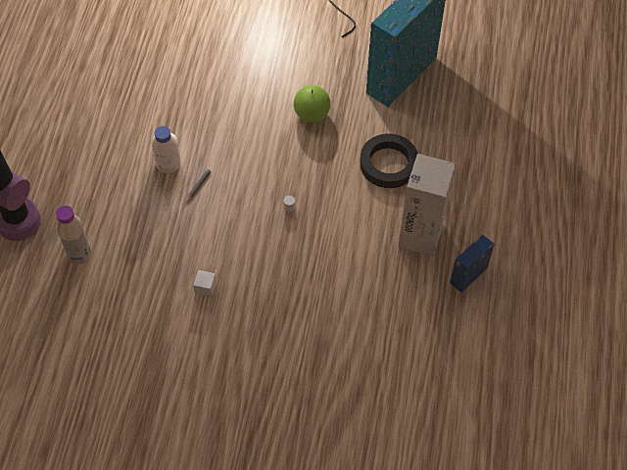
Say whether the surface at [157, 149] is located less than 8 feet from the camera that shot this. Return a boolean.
true
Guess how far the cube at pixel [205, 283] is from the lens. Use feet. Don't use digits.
six feet
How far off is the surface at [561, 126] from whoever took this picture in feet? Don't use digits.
seven feet
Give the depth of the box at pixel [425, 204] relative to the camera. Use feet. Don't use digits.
six feet
